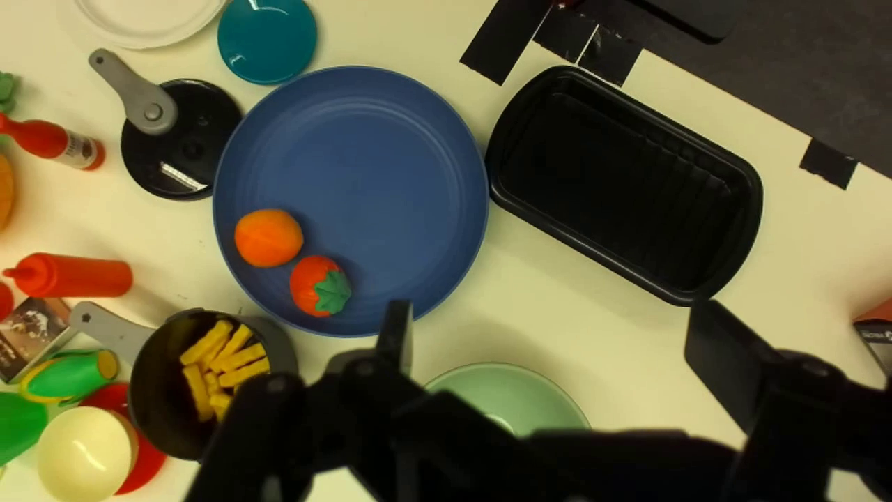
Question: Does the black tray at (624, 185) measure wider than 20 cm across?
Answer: no

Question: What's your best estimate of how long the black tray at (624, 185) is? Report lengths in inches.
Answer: Approximately 10.3 in.

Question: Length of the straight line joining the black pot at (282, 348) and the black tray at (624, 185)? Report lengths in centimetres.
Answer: Approximately 35.8 cm.

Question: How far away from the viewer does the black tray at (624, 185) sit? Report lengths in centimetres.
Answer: The depth is 49.9 cm.

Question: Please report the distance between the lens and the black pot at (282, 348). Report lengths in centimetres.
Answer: About 46.1 cm.

